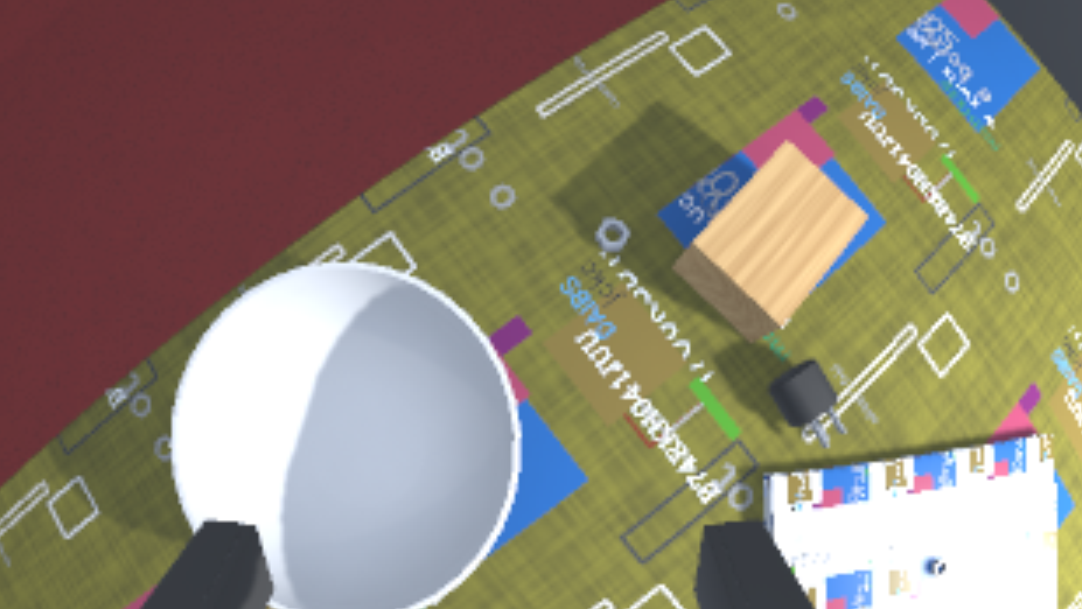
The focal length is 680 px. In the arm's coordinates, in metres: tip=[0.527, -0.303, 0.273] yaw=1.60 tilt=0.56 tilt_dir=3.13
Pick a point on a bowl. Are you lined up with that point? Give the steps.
Bowl: at (351, 439)
Where the gripper would land: (500, 499)
Offset right in the picture ≈ -0.079 m
Offset up in the picture ≈ 0.028 m
Picture right, in the arm's axes = (cos(yaw), sin(yaw)) = (cos(1.60), sin(1.60)) = (-0.029, 1.000)
Picture up, in the arm's axes = (-sin(yaw), cos(yaw)) = (-1.000, -0.029)
Move = offset right × picture right + offset up × picture up = -0.079 × (-0.029, 1.000) + 0.028 × (-1.000, -0.029) = (-0.026, -0.080) m
Goal = tip + move = (0.527, -0.303) + (-0.026, -0.080) = (0.501, -0.383) m
Distance to move = √((-0.026)² + (-0.080)²) = 0.084 m
Lined up (within 0.02 m)? 0.084 ≥ 0.02, so no
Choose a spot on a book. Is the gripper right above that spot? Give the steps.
Book: at (922, 519)
Where the gripper would land: (500, 499)
Offset right in the picture ≈ 0.240 m
Offset up in the picture ≈ -0.031 m
Picture right, in the arm's axes = (cos(yaw), sin(yaw)) = (cos(1.60), sin(1.60)) = (-0.029, 1.000)
Picture up, in the arm's axes = (-sin(yaw), cos(yaw)) = (-1.000, -0.029)
Move = offset right × picture right + offset up × picture up = 0.240 × (-0.029, 1.000) + (-0.031) × (-1.000, -0.029) = (0.024, 0.241) m
Goal = tip + move = (0.527, -0.303) + (0.024, 0.241) = (0.551, -0.062) m
Distance to move = √(0.024² + 0.241²) = 0.242 m
Lined up (within 0.02 m)? 0.242 ≥ 0.02, so no
